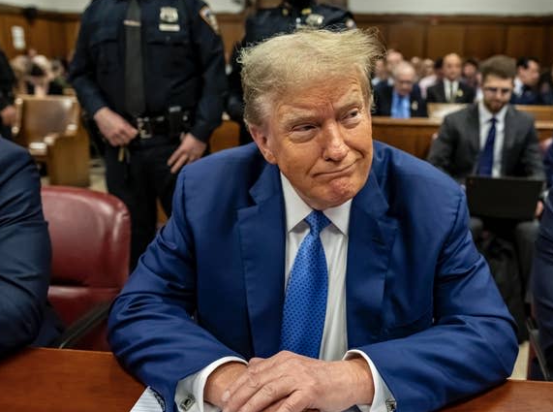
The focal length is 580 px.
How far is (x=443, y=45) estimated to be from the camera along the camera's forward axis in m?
13.0

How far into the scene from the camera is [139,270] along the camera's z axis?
4.21 ft

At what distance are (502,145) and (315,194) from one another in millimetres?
2845

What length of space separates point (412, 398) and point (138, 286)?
614mm

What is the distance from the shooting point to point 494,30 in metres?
12.8

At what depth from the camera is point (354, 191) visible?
1151 mm

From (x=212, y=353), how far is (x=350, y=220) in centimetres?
40

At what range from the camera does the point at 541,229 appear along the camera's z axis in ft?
5.05

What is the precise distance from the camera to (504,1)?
41.3 ft

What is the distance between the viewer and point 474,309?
3.74 ft

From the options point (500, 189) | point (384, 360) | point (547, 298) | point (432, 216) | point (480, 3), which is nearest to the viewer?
point (384, 360)

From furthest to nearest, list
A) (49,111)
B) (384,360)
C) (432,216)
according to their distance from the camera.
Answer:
(49,111), (432,216), (384,360)

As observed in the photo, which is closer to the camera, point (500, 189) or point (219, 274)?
point (219, 274)

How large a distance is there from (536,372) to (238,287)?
988 mm

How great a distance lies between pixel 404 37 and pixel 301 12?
1079cm

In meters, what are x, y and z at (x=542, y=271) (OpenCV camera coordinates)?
(0.71, 0.17, 1.51)

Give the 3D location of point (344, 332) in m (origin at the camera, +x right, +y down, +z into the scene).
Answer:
(0.15, 0.27, 1.25)

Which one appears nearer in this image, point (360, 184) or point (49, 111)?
point (360, 184)

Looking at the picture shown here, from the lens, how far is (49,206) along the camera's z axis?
1751mm

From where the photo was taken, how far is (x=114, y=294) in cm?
173

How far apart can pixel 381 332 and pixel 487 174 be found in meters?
2.78

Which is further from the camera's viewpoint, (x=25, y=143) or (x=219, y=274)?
(x=25, y=143)

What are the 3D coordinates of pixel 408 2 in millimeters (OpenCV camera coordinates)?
(2966, -4578, 12818)
